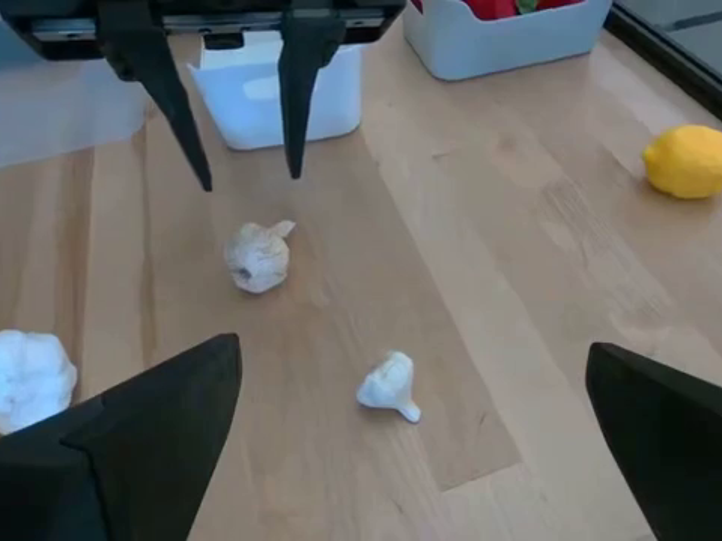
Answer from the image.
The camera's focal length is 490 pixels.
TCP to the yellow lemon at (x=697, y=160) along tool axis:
252 mm
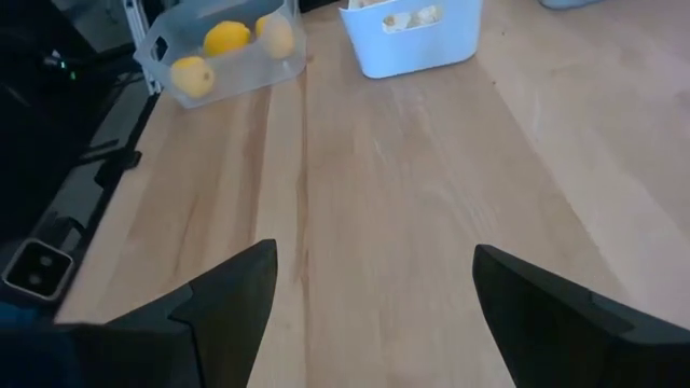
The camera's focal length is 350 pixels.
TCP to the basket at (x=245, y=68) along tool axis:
357 mm
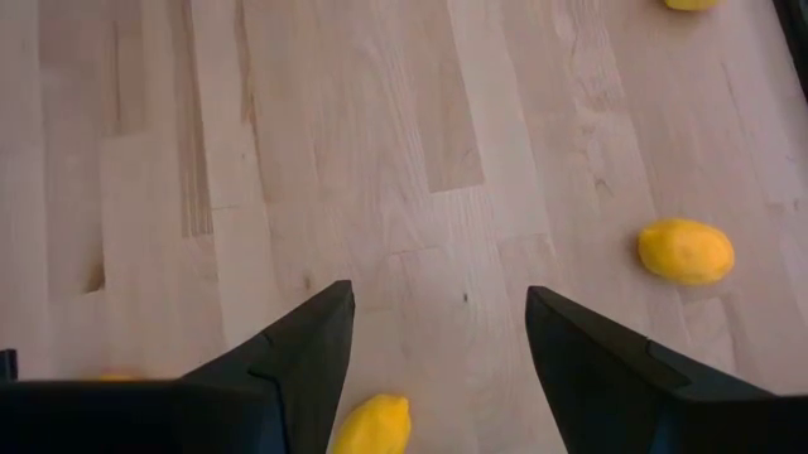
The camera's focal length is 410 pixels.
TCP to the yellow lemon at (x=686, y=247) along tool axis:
180 mm
